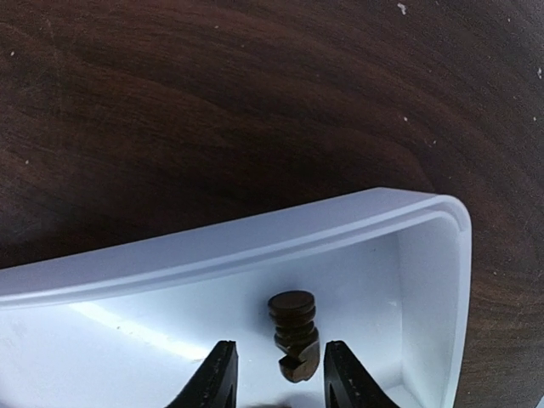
Operator: Work out how far the gripper fingertips are from the white tray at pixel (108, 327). A rough figure will do. Reply in plain English.
Robot: 72 mm, roughly.
